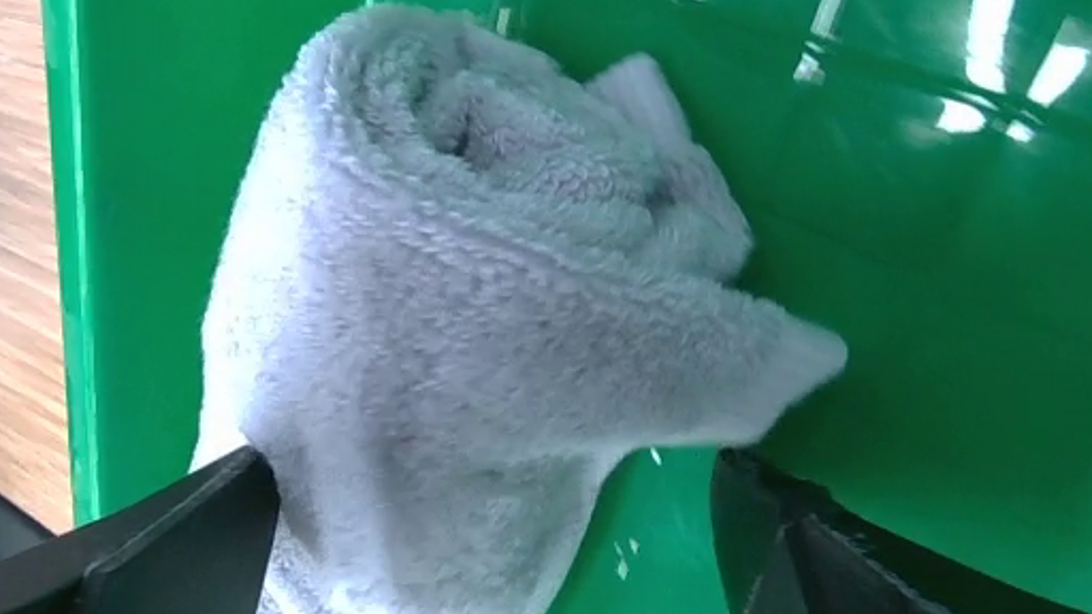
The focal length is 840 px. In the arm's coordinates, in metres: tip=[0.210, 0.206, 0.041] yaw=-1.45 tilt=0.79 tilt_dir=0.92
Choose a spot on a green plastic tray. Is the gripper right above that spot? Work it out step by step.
Green plastic tray: at (918, 52)
Where the gripper would land: (490, 466)
Offset right in the image ~ 0.054 m
Offset up in the image ~ 0.070 m
Image right, in the arm's axes = (cos(yaw), sin(yaw)) = (cos(-1.45), sin(-1.45)) = (0.121, -0.993)
Image up, in the arm's axes = (-sin(yaw), cos(yaw)) = (0.993, 0.121)
Move = offset right * image right + offset up * image up = 0.054 * (0.121, -0.993) + 0.070 * (0.993, 0.121) = (0.076, -0.045) m
Target = tip + move = (0.210, 0.206) + (0.076, -0.045) = (0.286, 0.161) m
Length of the move = sqrt(0.076**2 + (-0.045)**2) = 0.088 m
Lined up (within 0.02 m)? 0.088 >= 0.02, so no
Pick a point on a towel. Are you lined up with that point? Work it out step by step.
Towel: at (472, 303)
Where the gripper would land: (490, 466)
Offset right in the image ~ 0.015 m, ignoring height (the point only appears left of the landing spot because of the viewpoint)
Offset up in the image ~ 0.039 m
Image right, in the arm's axes = (cos(yaw), sin(yaw)) = (cos(-1.45), sin(-1.45)) = (0.121, -0.993)
Image up, in the arm's axes = (-sin(yaw), cos(yaw)) = (0.993, 0.121)
Move = offset right * image right + offset up * image up = 0.015 * (0.121, -0.993) + 0.039 * (0.993, 0.121) = (0.041, -0.010) m
Target = tip + move = (0.210, 0.206) + (0.041, -0.010) = (0.251, 0.196) m
Length of the move = sqrt(0.041**2 + (-0.010)**2) = 0.042 m
Lined up (within 0.02 m)? 0.042 >= 0.02, so no
